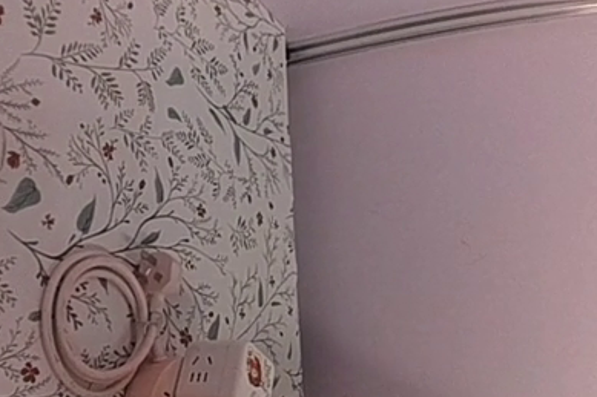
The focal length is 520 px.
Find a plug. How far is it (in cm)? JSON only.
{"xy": [227, 374], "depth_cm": 37.6}
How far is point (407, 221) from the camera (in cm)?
74.5
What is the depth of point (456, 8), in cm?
74.0
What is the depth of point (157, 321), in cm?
38.8
